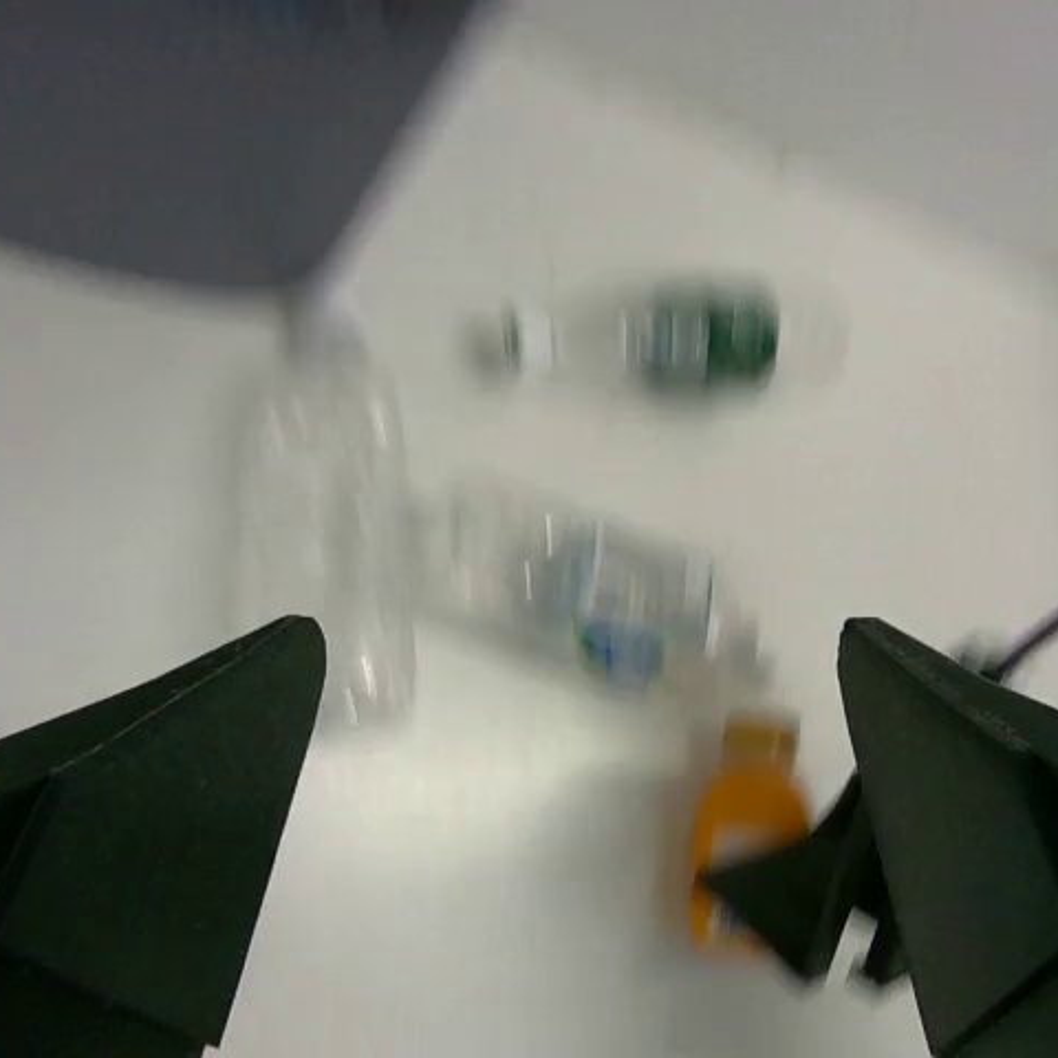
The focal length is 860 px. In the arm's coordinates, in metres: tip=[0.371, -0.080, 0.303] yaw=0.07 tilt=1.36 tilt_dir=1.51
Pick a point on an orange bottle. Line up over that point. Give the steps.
Orange bottle: at (750, 814)
Spot straight below the gripper: (264, 823)
Gap right in the image: about 0.223 m
Gap up in the image: about 0.012 m
Image right, in the arm's axes = (cos(yaw), sin(yaw)) = (cos(0.07), sin(0.07)) = (0.998, 0.070)
Image up, in the arm's axes = (-sin(yaw), cos(yaw)) = (-0.070, 0.998)
Move = gap right * image right + gap up * image up = 0.223 * (0.998, 0.070) + 0.012 * (-0.070, 0.998) = (0.222, 0.028) m
New position = tip + move = (0.371, -0.080) + (0.222, 0.028) = (0.593, -0.052) m
Length of the move = sqrt(0.222^2 + 0.028^2) = 0.224 m
Lined up to begin with (within 0.02 m)? 0.224 >= 0.02, so no
